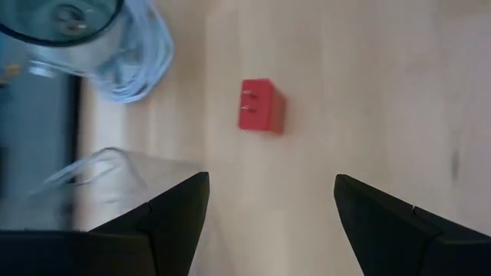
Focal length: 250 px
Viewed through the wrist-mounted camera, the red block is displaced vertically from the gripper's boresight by 1.3 cm up.
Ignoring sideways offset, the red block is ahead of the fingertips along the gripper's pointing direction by 11.6 cm.
